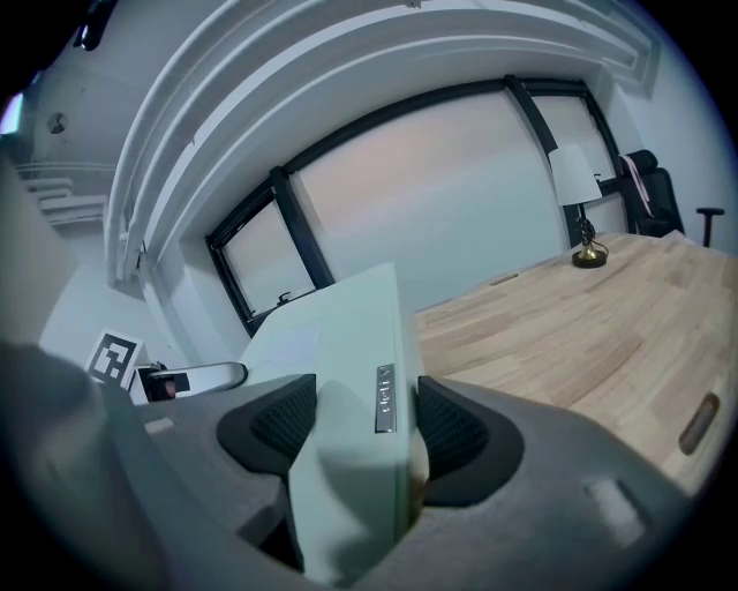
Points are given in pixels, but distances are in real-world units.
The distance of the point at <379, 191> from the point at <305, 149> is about 53 centimetres.
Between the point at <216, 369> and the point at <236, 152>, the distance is 112 centimetres.
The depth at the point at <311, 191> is 96 centimetres.
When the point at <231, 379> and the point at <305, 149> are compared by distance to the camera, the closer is the point at <231, 379>.
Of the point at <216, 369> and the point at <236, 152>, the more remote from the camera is the point at <236, 152>.
